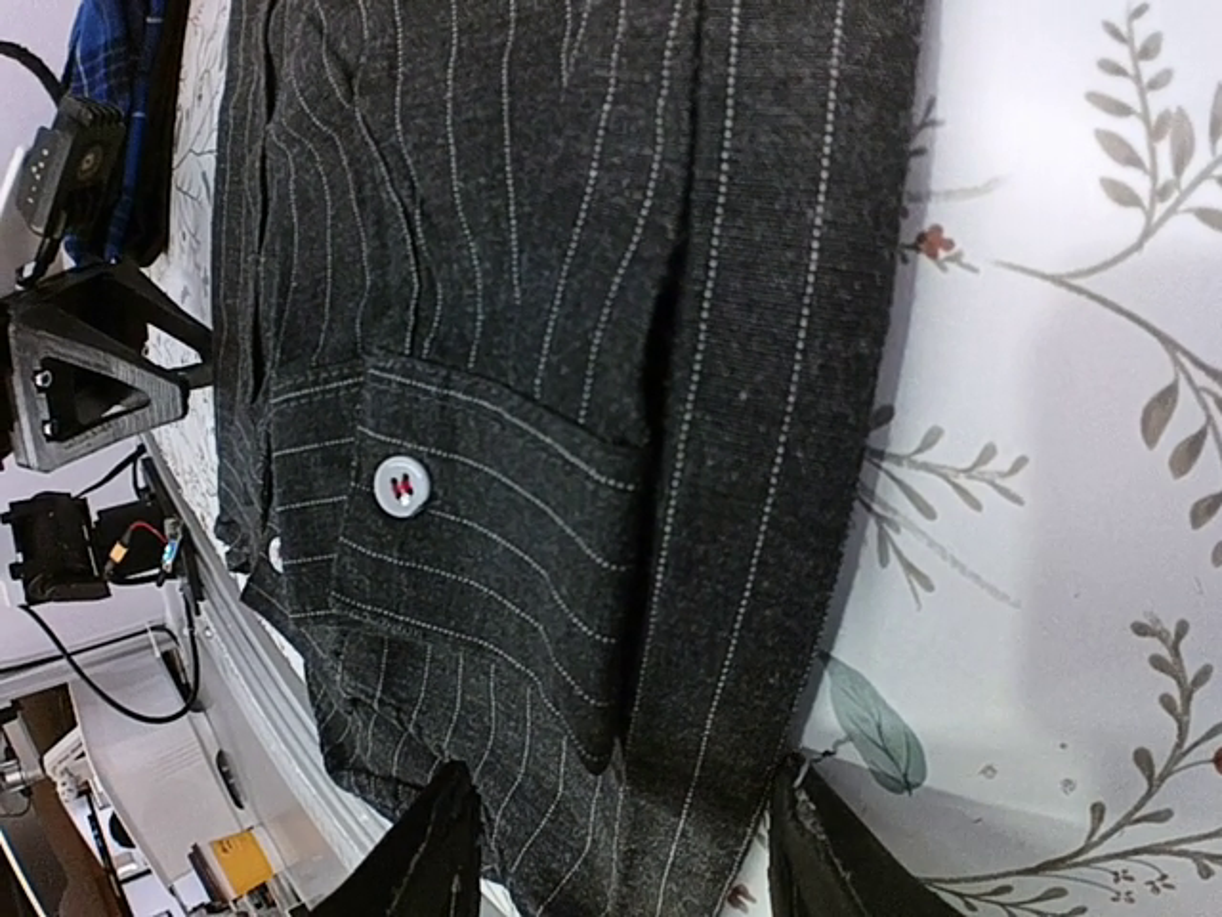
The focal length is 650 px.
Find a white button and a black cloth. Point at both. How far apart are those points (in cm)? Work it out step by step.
White button: at (401, 478), depth ~ 11.5 cm
Black cloth: at (558, 253), depth ~ 8.8 cm
Difference in the image plane ~ 4.5 cm
Depth difference = 11.5 - 8.8 = 2.7 cm
Total distance = sqrt(difference in the image plane**2 + depth difference**2) = sqrt(4.5**2 + 2.7**2) = 5.2 cm
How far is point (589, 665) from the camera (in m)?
0.090
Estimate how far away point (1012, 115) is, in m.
0.055
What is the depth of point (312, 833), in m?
0.366
